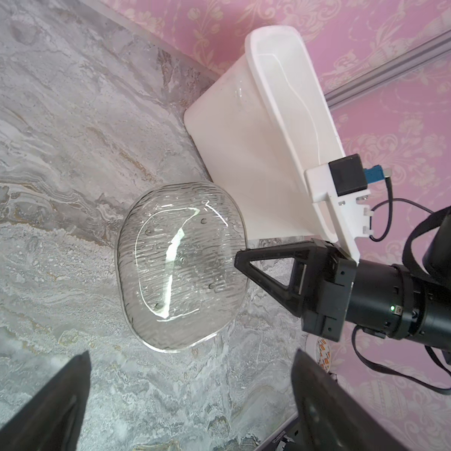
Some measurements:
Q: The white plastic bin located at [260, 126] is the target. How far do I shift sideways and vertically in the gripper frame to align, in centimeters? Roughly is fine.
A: It's 11 centimeters to the right and 4 centimeters up in the gripper's frame.
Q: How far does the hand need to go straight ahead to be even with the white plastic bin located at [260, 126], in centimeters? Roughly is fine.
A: 34 centimeters along the approach axis.
